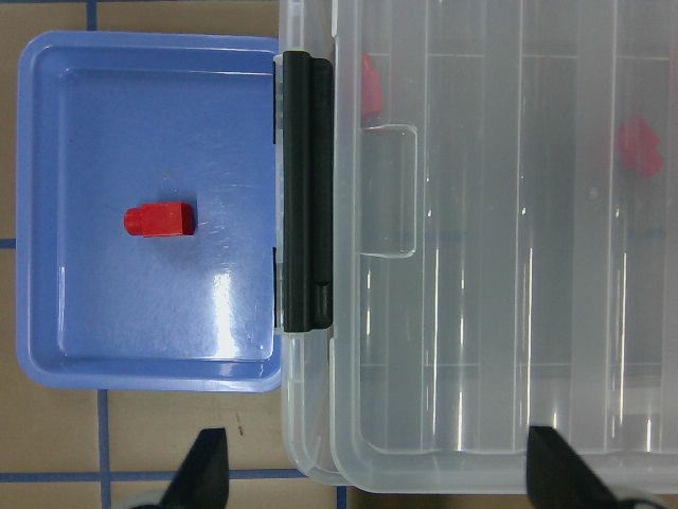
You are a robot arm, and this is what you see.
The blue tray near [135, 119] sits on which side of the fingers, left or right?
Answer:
left
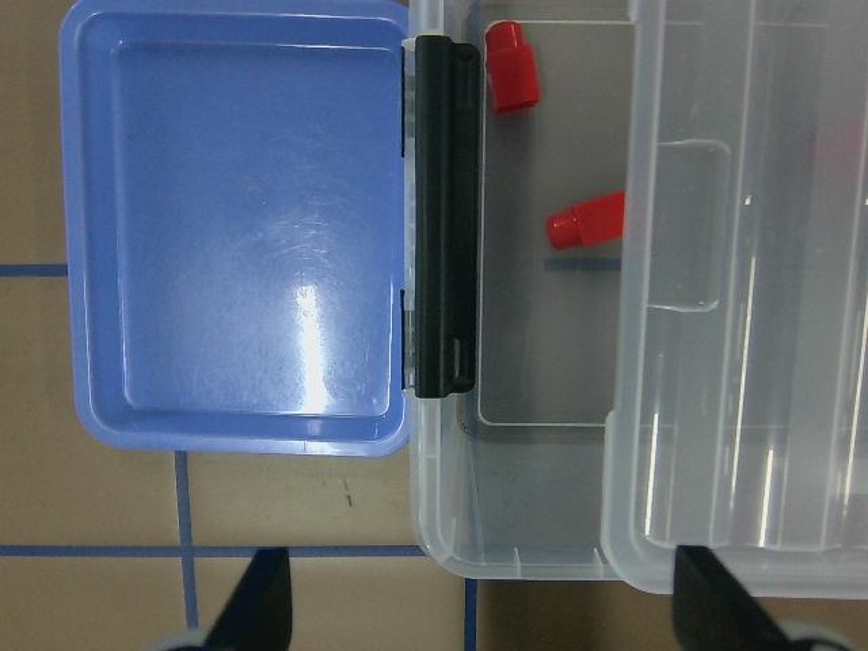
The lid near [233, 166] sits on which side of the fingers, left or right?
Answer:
left
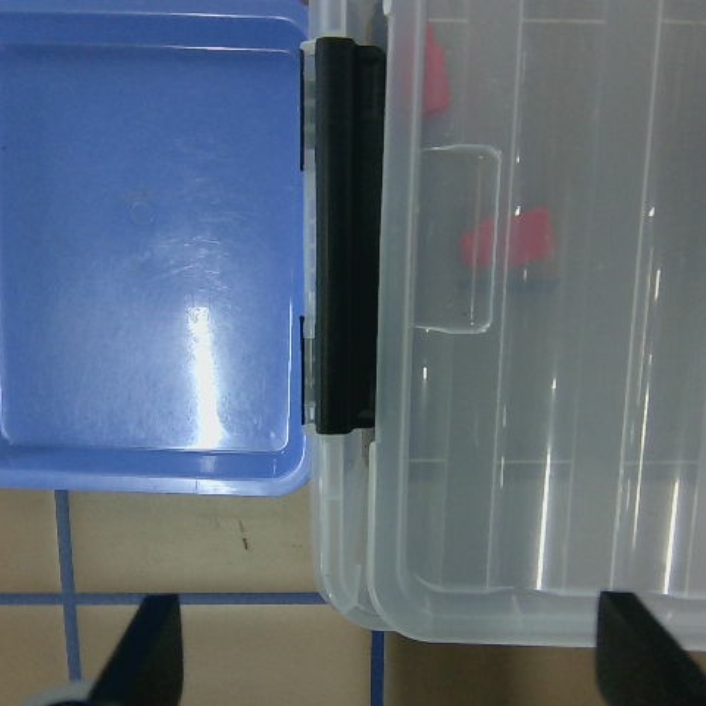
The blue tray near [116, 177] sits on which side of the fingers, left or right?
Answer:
left
